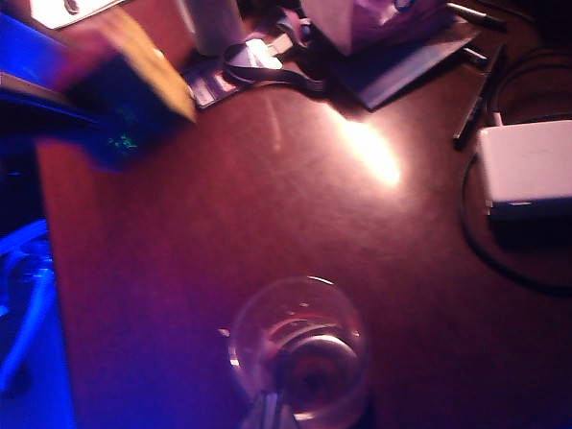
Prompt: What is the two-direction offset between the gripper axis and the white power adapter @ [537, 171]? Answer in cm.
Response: In the gripper's frame, pointing the fingers straight at the white power adapter @ [537, 171] calls for a shift of 17.9 cm right and 5.8 cm down.

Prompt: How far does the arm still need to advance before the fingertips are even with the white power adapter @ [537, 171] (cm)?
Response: The white power adapter @ [537, 171]: 25.5 cm.

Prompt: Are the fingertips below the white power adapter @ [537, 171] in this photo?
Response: Yes.

